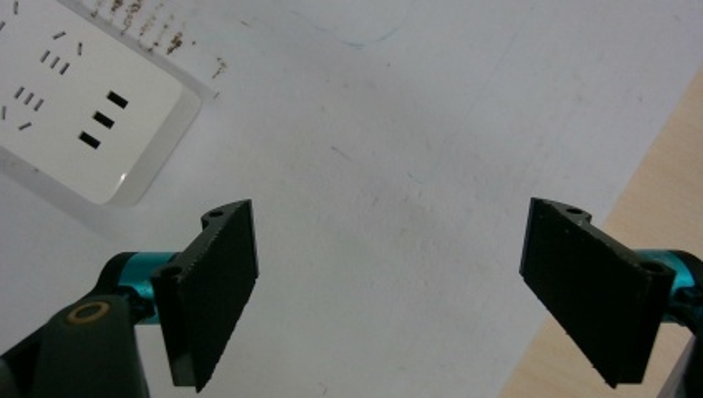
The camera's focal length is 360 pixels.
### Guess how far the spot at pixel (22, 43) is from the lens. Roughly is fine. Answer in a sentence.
I'd say 8 inches.

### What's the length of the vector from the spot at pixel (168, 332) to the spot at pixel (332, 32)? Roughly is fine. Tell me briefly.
Somewhere around 9 inches.

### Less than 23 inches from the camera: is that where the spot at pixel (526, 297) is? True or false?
True.

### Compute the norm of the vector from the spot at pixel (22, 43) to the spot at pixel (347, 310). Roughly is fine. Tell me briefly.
~10 inches

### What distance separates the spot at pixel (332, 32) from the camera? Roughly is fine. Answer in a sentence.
It's about 9 inches away.

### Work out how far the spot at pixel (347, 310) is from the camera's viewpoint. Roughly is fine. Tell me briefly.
Roughly 9 inches.

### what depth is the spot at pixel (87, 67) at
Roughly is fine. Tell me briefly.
Close to 8 inches.

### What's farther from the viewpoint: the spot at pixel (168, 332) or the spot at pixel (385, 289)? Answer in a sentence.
The spot at pixel (385, 289) sits farther back.

